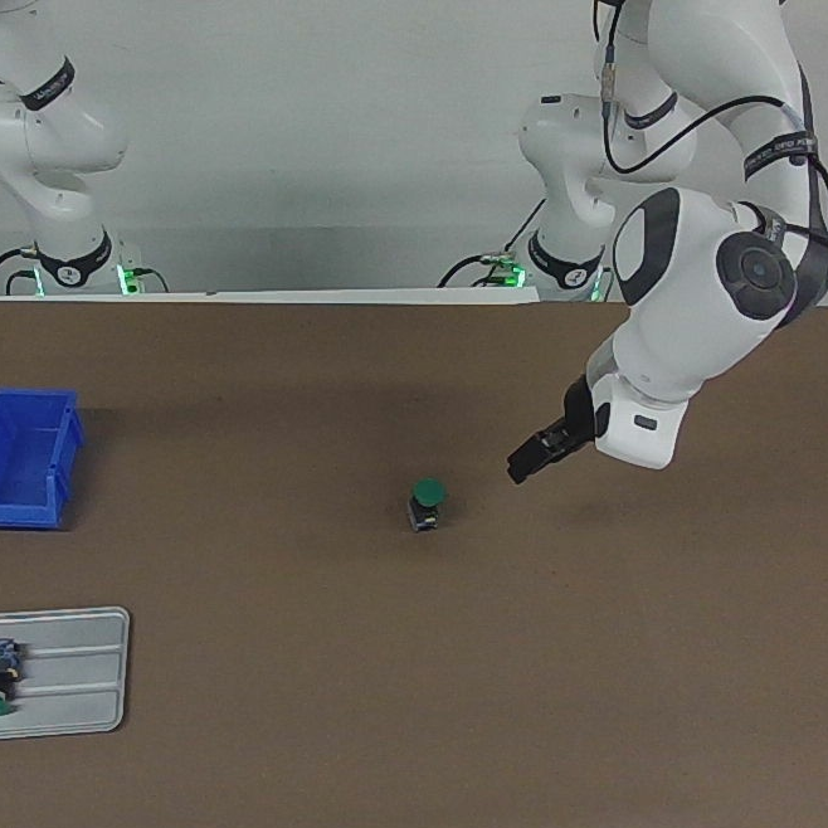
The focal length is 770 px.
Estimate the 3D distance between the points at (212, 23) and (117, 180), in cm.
42.6
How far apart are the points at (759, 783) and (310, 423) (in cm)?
68.3
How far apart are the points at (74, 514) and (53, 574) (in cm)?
8.7
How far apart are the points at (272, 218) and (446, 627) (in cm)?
124.0
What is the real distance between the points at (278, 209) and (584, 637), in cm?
129.1
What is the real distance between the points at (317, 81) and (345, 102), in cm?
7.4
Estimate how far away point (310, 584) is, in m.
0.957
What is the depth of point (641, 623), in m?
0.931
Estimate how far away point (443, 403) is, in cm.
113.1
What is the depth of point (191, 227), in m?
1.867
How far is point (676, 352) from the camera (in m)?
0.630
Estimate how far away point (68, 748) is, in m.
0.841
